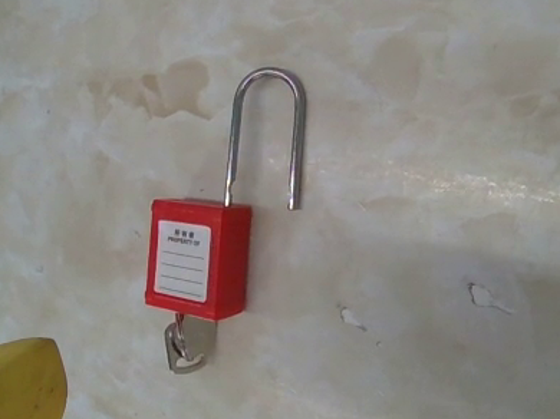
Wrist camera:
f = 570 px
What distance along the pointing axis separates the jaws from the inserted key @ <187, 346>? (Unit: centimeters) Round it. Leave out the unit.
12
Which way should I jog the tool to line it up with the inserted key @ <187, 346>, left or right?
left
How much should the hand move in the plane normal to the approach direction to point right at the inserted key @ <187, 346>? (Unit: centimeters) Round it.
6 to the left, 11 down
